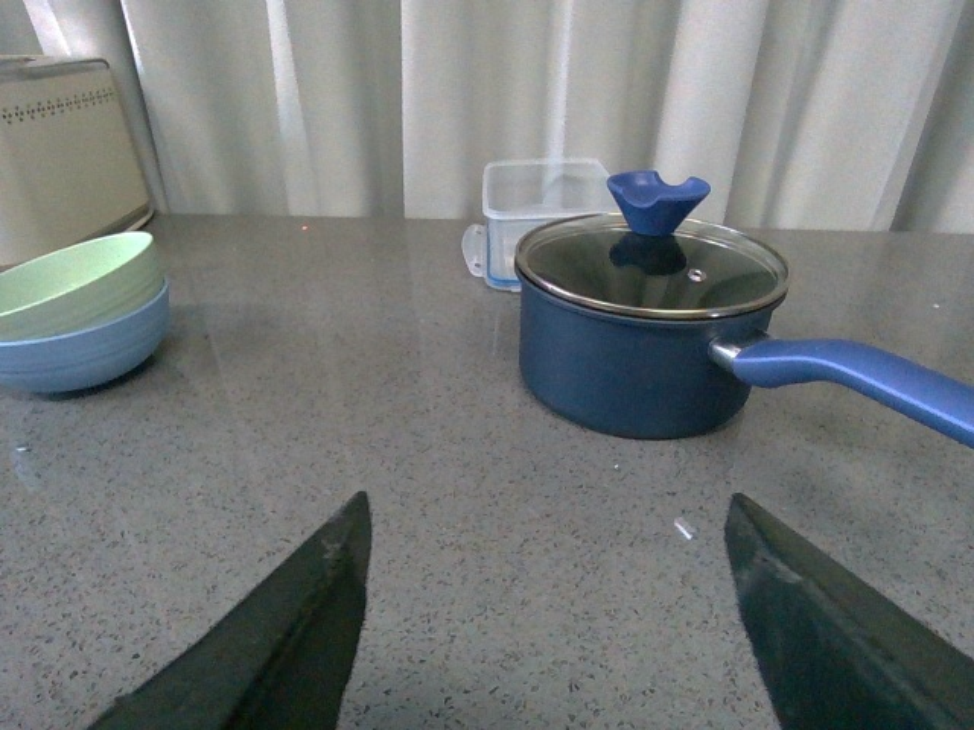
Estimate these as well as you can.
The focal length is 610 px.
Is the blue bowl at [85, 358] less than 200 millimetres from where the fingers end? Write 1 for yes and 0 for no.
Answer: 0
Along the direction of approach, how far does the green bowl at [79, 288] lie ahead of the tips? Reply in plain English.
Answer: Something like 266 millimetres.
Should the end effector go left or right so it's aligned with the green bowl at [79, 288]? Reply in plain English.
Answer: Left.
